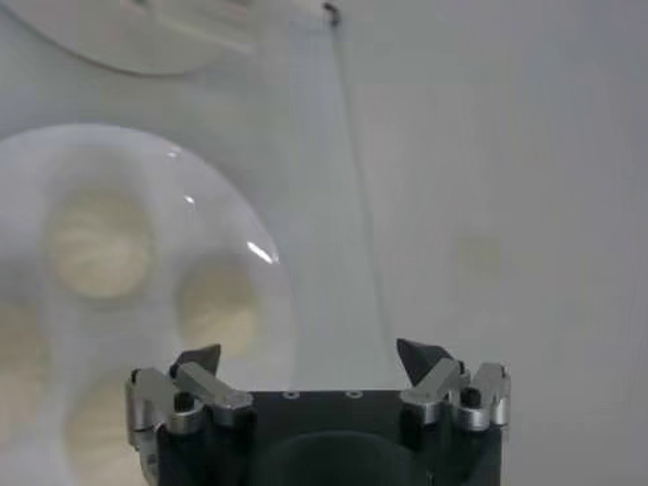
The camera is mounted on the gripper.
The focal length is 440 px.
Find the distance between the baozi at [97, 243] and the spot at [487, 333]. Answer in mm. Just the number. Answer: 440
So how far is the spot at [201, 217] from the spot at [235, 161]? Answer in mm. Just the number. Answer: 106
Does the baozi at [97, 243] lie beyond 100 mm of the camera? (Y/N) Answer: Y
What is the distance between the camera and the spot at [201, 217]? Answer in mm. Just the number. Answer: 406
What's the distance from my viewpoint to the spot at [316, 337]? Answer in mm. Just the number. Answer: 532
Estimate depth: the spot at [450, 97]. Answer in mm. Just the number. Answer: 544
